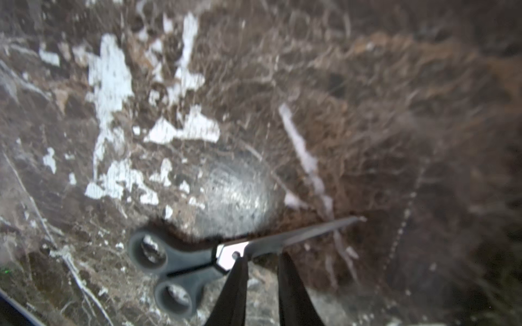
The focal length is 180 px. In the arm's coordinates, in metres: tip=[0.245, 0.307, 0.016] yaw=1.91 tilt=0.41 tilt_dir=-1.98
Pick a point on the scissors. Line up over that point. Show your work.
Scissors: pixel (195, 260)
Going straight down, the gripper lands at: (263, 258)
Gap right in the picture ≈ -0.041 m
Gap up in the picture ≈ -0.008 m
Picture right, in the arm's axes = (cos(yaw), sin(yaw)) = (cos(1.91), sin(1.91)) = (-0.333, 0.943)
Picture up, in the arm's axes = (-sin(yaw), cos(yaw)) = (-0.943, -0.333)
Move = gap right · picture right + gap up · picture up = -0.041 · (-0.333, 0.943) + (-0.008) · (-0.943, -0.333) = (0.021, -0.036) m
Target = tip + move = (0.245, 0.307) + (0.021, -0.036) = (0.266, 0.271) m
Length of the move = √(0.021² + (-0.036)²) = 0.042 m
Already lined up (within 0.02 m)? 0.042 ≥ 0.02, so no
